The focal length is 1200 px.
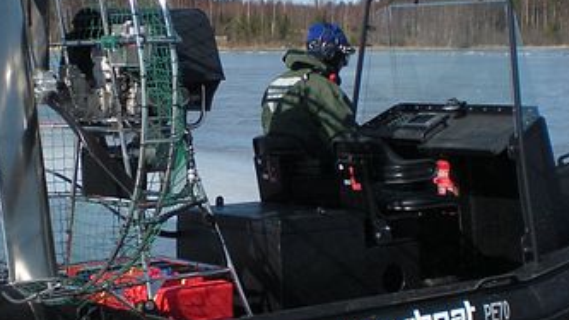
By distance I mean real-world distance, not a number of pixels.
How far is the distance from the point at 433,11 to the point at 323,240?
1696 mm

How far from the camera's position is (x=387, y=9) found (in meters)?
6.48

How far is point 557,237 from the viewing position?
5.90m

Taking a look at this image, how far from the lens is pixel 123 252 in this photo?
4.47 meters

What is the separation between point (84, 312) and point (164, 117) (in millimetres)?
1061

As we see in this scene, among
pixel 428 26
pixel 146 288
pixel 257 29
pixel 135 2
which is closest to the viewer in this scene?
pixel 135 2

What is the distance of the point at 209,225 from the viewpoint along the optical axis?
4.84 m

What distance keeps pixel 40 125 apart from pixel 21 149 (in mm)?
209

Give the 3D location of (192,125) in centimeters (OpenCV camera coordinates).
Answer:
(-36, -13, 460)

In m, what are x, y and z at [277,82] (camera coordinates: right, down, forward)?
(-0.03, -0.35, 5.53)

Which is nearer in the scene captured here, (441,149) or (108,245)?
(108,245)

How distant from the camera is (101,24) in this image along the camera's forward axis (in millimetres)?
4614

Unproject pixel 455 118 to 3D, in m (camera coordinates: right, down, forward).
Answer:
(0.85, -0.20, 5.95)

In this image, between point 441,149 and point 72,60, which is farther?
point 441,149

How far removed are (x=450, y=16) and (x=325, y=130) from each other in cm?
113

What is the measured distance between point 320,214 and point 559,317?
1.18 metres

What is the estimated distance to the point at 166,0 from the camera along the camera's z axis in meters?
4.19

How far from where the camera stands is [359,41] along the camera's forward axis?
657 centimetres

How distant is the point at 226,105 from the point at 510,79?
48.9 ft

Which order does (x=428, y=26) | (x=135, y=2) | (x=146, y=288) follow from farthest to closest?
(x=428, y=26) → (x=146, y=288) → (x=135, y=2)

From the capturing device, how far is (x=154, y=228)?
4329mm

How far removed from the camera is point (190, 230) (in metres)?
5.43
